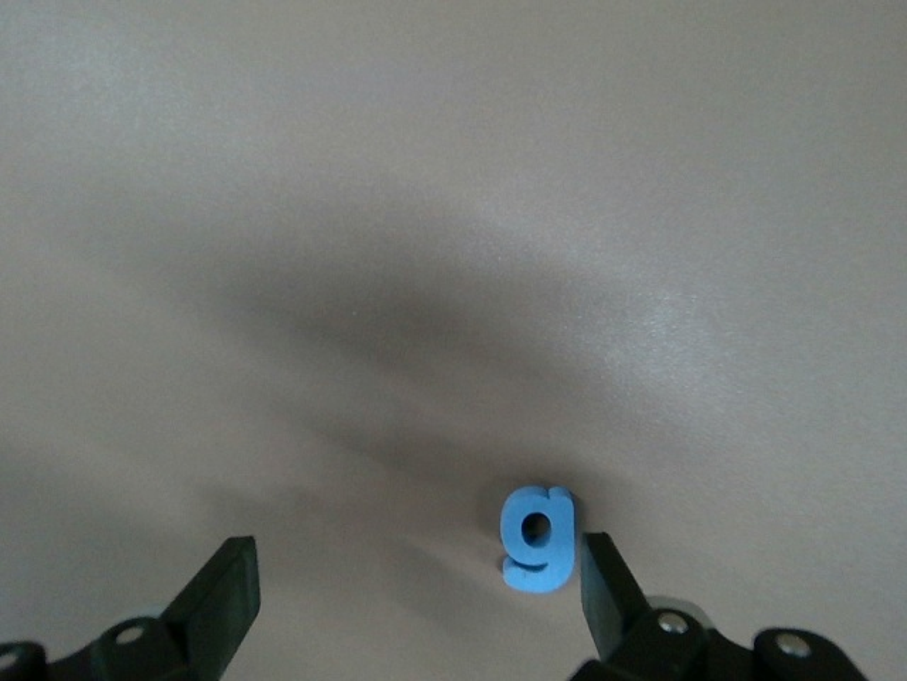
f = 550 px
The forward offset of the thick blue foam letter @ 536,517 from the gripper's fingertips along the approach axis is 18 mm.
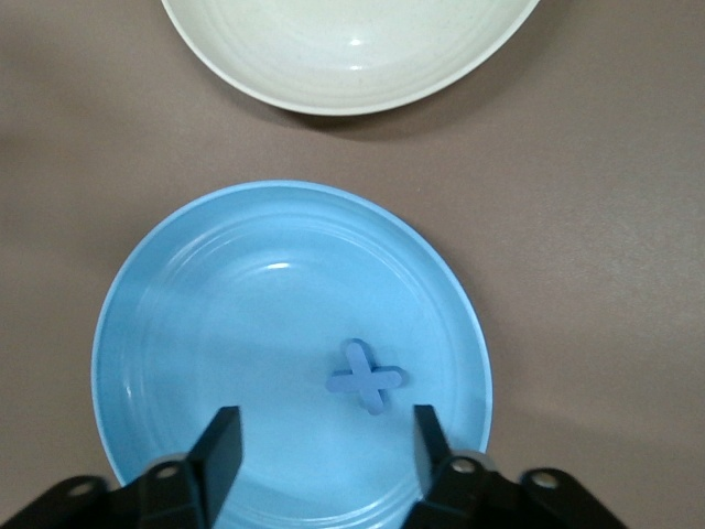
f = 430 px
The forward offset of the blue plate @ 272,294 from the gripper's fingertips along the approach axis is 80 mm.
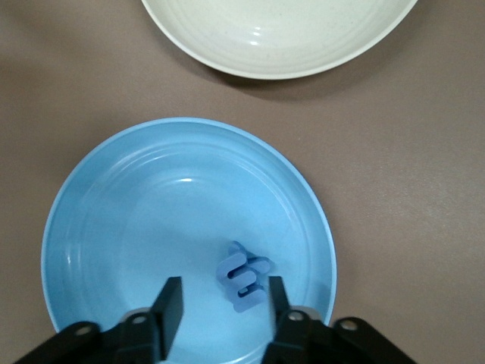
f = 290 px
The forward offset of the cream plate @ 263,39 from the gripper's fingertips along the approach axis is 76 mm.
